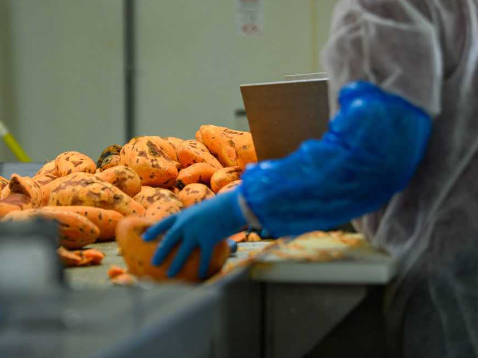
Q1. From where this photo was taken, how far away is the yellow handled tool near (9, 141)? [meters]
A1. 4.300 meters

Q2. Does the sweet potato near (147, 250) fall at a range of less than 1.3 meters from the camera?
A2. no

